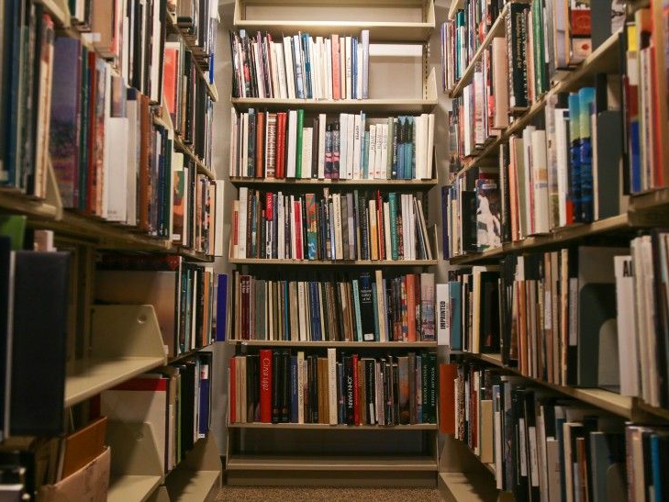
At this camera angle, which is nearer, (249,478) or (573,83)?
(573,83)

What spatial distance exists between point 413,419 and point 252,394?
776 mm

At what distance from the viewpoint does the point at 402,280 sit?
2.80m

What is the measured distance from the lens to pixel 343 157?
2.84 meters

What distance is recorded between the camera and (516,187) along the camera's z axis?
1787 millimetres

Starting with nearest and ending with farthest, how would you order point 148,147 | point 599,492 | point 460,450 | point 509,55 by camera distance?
point 599,492 → point 148,147 → point 509,55 → point 460,450

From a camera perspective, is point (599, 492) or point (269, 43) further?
point (269, 43)

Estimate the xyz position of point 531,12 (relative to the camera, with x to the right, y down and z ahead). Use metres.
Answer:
(0.57, -0.69, 1.67)

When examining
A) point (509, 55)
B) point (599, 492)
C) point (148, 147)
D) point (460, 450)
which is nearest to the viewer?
point (599, 492)

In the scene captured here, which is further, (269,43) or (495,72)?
(269,43)

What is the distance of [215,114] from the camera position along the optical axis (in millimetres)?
3160

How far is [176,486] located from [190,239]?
3.52 ft

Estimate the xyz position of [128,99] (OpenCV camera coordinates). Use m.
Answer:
(-0.50, -0.37, 1.39)

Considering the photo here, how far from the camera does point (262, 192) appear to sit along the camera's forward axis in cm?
296

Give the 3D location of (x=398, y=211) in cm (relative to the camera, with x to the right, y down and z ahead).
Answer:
(32, -19, 284)

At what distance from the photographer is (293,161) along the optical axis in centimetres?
281

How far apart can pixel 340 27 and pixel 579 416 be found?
223 centimetres

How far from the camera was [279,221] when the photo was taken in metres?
2.81

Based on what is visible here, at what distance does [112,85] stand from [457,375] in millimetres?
1816

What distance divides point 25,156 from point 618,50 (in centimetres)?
117

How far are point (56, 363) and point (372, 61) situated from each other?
2.64 m

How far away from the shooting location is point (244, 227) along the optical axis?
9.18ft

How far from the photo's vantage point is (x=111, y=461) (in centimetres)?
178
